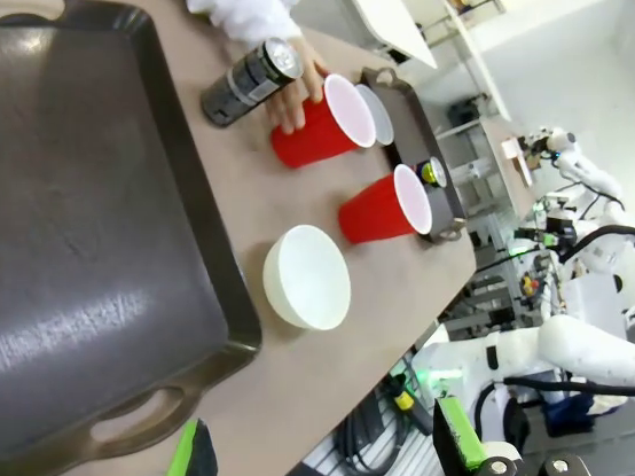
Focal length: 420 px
(1) Which is the more faraway one, the red cup located at 322,127 or the tray located at 54,207?
Solution: The red cup
(2) Could you estimate how far point 518,315 is from the camera in cm?
Solution: About 231.5 cm
(3) Is point 237,437 more than 60 cm from where the picture was taken? Write 1 for yes and 0 for no.
Solution: 0
(4) how far the tray located at 54,207 from the red cup located at 322,127
(in cm)
Solution: About 30.2 cm
(5) Tell me how far into the scene point 362,210 sits, measured from the camera. (in cm)
Solution: About 56.2 cm
